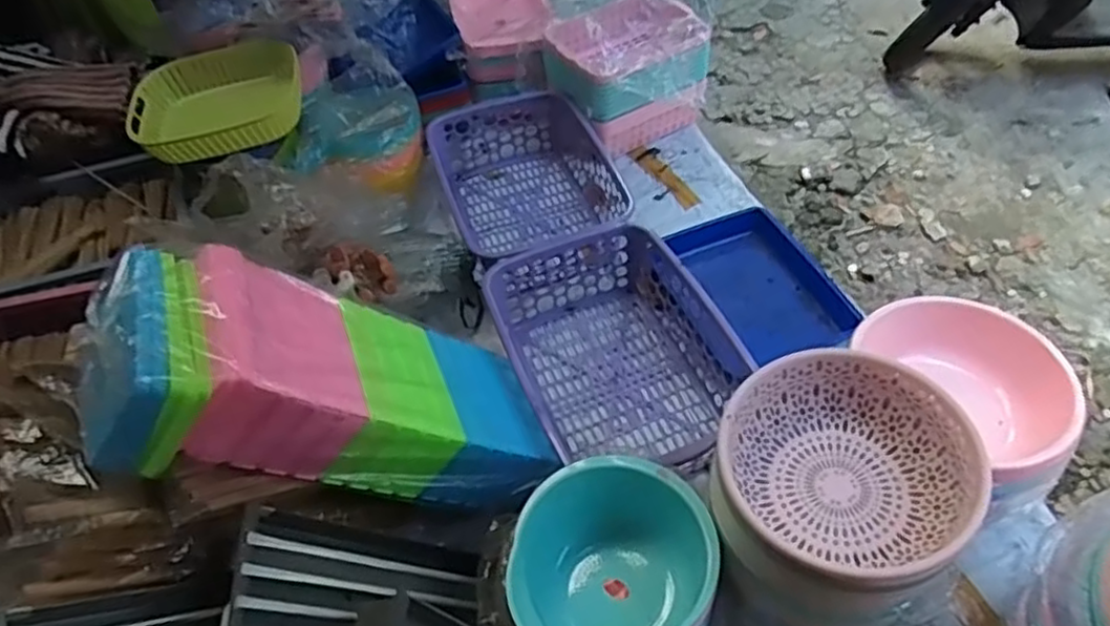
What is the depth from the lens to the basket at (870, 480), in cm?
74.9
